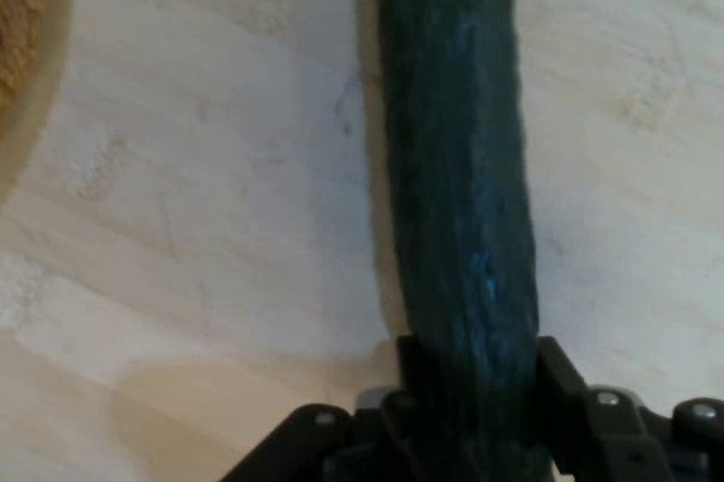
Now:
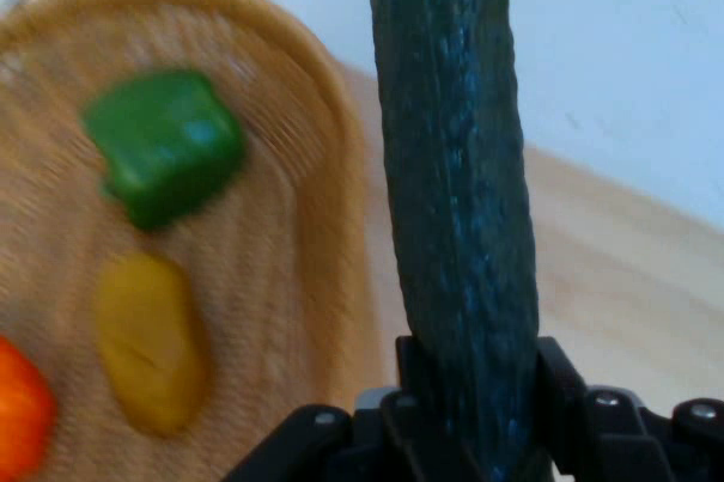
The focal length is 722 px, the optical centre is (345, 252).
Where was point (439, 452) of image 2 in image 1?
on the gripper
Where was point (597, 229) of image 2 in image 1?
out of view
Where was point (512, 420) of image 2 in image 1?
moved
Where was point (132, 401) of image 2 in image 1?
out of view
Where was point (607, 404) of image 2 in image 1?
on the gripper
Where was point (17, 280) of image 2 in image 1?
out of view
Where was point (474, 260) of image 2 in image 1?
moved
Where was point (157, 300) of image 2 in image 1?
out of view
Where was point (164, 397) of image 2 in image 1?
out of view
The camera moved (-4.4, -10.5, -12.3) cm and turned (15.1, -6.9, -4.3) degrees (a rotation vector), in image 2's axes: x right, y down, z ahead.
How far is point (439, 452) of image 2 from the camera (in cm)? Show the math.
In image 1: it moves with the camera, so can't triangulate
Depth by eye ≈ 11.5 cm
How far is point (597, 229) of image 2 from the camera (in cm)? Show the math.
In image 1: out of view, so can't triangulate
Depth by eye ≈ 39.4 cm
